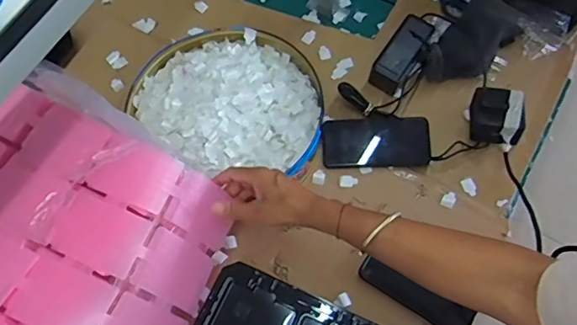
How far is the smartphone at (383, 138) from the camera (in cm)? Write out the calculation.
Opposite edges: (321, 142), (429, 140)
Physical size across the line of sight ≈ 17.2 cm
Apparent size = √((429 − 321)² + (142 − 140)²) = 108 px
Focal length ≈ 510 px
Distance from the camera = focal length × physical size / apparent size = 510 × 17.2 / 108 = 81.2 cm
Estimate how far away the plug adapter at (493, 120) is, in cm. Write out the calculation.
Opposite edges: (497, 87), (497, 144)
Physical size across the line of sight ≈ 8.9 cm
Apparent size = 144 − 87 = 57 px
Distance from the camera = focal length × physical size / apparent size = 510 × 8.9 / 57 = 79.6 cm
